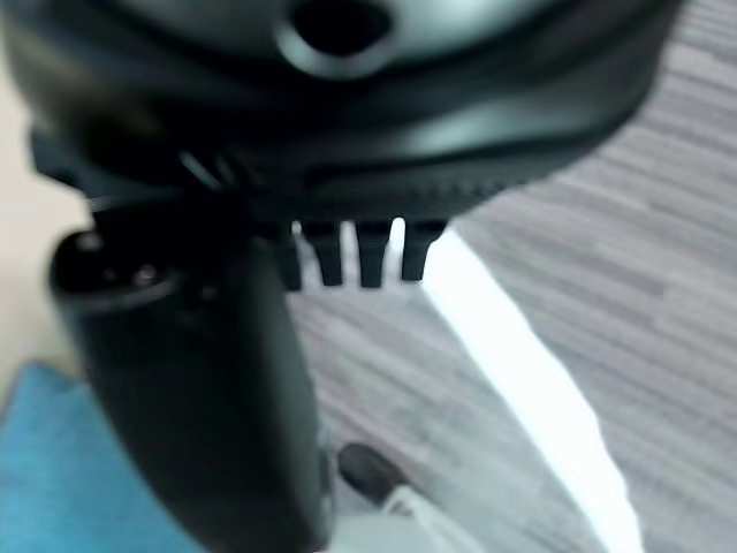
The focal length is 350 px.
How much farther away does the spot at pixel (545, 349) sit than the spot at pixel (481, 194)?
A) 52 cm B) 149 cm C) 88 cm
A) 52 cm

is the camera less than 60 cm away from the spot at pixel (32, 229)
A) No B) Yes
B) Yes

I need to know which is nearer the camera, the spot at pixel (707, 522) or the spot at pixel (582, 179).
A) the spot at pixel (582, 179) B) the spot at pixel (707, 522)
B) the spot at pixel (707, 522)

